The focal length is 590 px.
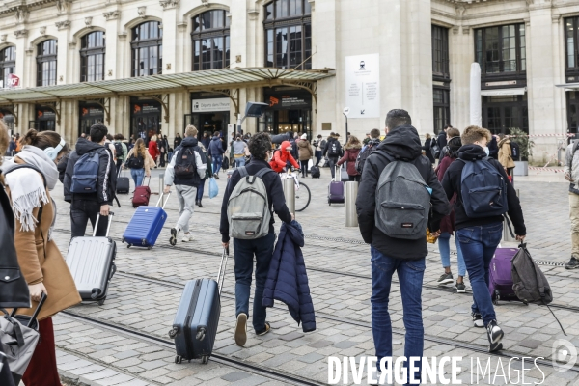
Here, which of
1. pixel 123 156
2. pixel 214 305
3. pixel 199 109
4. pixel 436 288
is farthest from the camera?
pixel 199 109

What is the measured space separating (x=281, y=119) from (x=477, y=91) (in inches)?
699

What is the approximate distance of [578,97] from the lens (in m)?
30.9

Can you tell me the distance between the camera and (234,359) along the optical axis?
4941 millimetres

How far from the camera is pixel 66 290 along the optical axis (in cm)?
386

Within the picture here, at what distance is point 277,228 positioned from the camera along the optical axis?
12008 mm

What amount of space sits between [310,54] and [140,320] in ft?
88.5

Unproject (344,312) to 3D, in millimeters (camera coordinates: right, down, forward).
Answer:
(598, 1284, 6324)

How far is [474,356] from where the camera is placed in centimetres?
496

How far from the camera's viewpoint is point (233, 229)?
5219mm

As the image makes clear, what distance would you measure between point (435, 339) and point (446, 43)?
30.2 metres

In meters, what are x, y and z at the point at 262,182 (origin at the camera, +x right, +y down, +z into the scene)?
(-0.24, -0.09, 5.33)

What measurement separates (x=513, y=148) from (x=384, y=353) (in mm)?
16653

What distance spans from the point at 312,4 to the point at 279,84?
464cm

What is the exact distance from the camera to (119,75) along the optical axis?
3794 cm

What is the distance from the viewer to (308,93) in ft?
103

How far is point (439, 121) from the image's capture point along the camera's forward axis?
105 ft

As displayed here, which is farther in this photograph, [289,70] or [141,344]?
[289,70]

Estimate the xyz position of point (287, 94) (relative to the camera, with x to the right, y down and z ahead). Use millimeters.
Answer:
(-132, -5411, 32125)

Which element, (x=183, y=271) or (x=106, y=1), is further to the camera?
(x=106, y=1)

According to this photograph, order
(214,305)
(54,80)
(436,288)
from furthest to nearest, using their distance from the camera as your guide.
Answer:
(54,80)
(436,288)
(214,305)

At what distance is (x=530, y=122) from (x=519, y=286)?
28.5 meters

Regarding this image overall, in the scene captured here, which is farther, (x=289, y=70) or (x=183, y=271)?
(x=289, y=70)
